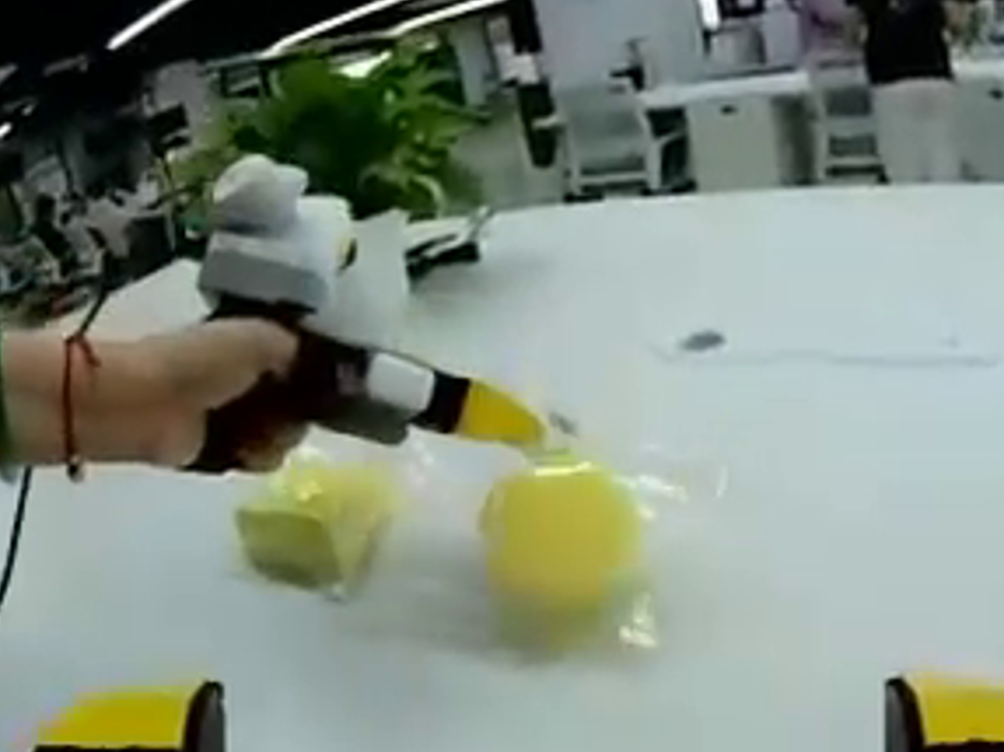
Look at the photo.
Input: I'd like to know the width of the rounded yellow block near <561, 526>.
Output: 74 millimetres
